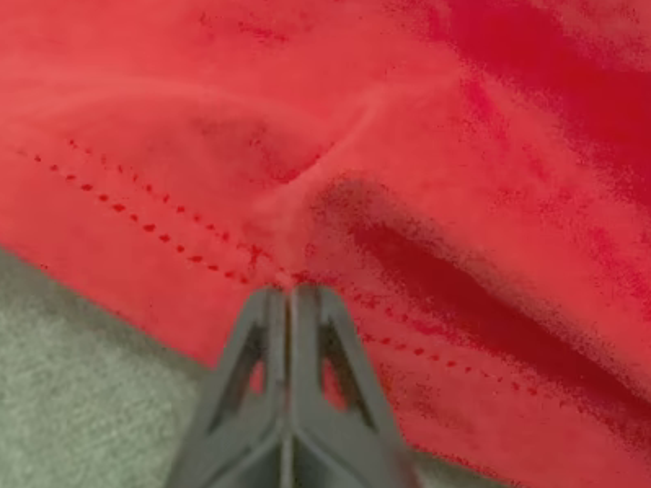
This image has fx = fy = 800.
Prompt: Is point (80, 382) less than 6 cm from the camera? (Y/N)
Response: N.

Prompt: I'd like to know the distance between point (67, 418) and point (441, 62). Measure in centimeters.
Response: About 7.3 cm.

Prompt: Farther one, point (441, 62) or point (67, 418)?
Response: I'd go with point (441, 62).

Prompt: From where this photo was taken, how far away is point (48, 394) in centimeters?
Response: It's 10.0 cm away.

Prompt: Work out how far point (175, 41) is from the camera's viewpoint. Measure in centimeters.
Response: Its depth is about 12.8 cm.

Prompt: Would you say point (116, 46) sits under 30 cm away from the camera? (Y/N)
Response: Y.

Prompt: Depth estimate for point (270, 30), please. Measure in centimeters.
Response: Estimated at 12.6 cm.

